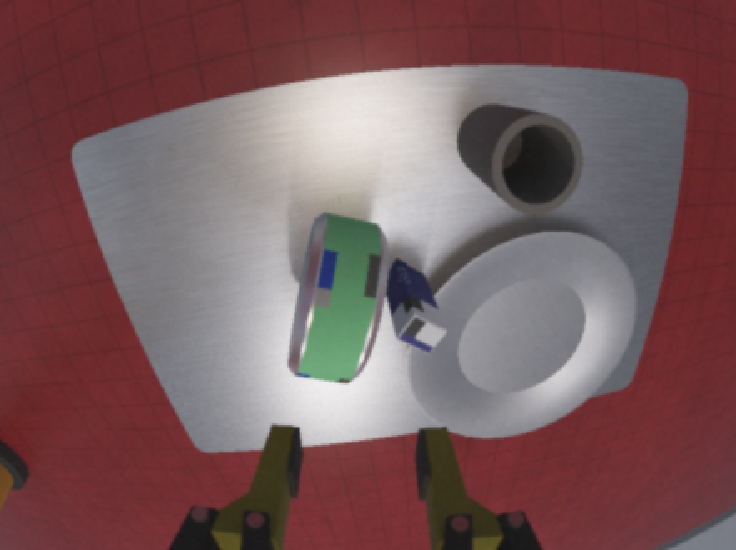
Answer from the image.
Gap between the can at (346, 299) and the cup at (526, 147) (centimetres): 5.5 centimeters
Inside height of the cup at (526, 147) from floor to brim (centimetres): 5.7 centimeters
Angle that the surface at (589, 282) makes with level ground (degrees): 22°
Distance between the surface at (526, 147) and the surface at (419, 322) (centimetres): 11.7 centimeters
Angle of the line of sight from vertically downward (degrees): 28°
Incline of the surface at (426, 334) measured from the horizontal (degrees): 1°
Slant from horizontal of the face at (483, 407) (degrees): 21°
